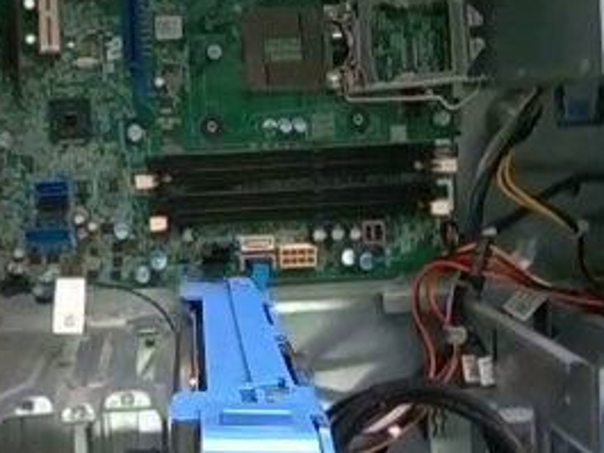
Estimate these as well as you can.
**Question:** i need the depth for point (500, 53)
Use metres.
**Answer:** approximately 0.428 metres

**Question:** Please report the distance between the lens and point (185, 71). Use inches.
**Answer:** approximately 17.7 inches

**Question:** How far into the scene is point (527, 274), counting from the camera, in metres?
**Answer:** approximately 0.448 metres

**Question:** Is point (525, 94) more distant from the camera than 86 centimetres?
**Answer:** no

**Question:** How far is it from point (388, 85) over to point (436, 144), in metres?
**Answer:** approximately 0.040 metres

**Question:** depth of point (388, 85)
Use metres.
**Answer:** approximately 0.451 metres

